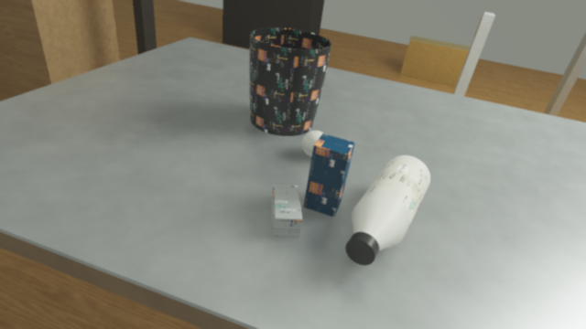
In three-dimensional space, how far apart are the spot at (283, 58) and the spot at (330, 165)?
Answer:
8 in
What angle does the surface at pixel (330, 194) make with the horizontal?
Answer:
90 degrees
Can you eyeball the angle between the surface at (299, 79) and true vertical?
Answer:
3 degrees
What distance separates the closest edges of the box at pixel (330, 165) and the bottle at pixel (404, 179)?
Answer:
1 in
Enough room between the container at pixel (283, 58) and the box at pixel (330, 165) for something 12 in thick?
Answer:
no
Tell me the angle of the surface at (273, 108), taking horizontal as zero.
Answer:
86 degrees
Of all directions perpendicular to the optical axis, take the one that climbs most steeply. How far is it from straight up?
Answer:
32 degrees
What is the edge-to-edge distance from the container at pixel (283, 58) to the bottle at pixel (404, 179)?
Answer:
6 in
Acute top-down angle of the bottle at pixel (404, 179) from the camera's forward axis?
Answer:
26 degrees
